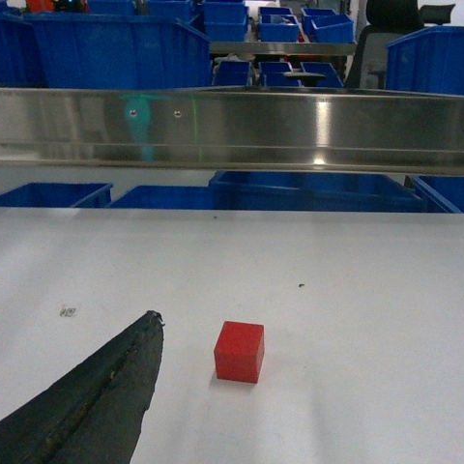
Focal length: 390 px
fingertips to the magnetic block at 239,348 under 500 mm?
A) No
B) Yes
B
